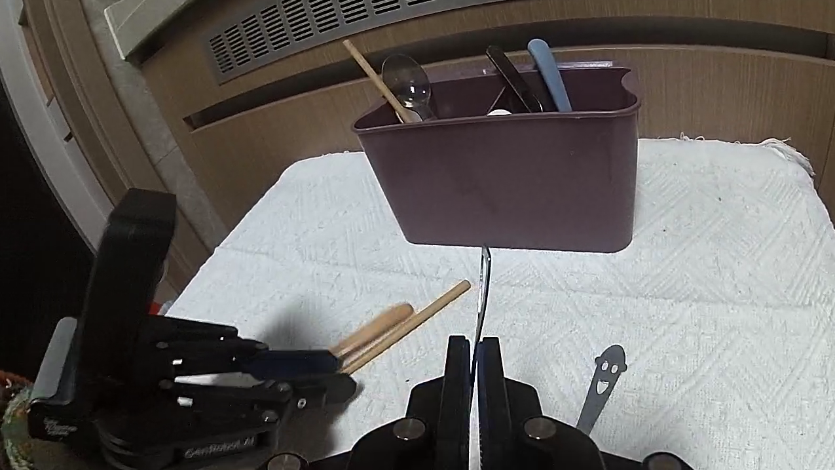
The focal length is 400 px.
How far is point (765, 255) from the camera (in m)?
0.22
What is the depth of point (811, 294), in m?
0.18
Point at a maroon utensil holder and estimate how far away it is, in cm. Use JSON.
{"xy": [469, 177], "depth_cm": 25.5}
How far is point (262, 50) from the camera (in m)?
0.41
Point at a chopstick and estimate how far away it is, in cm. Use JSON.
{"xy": [462, 286], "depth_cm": 26.9}
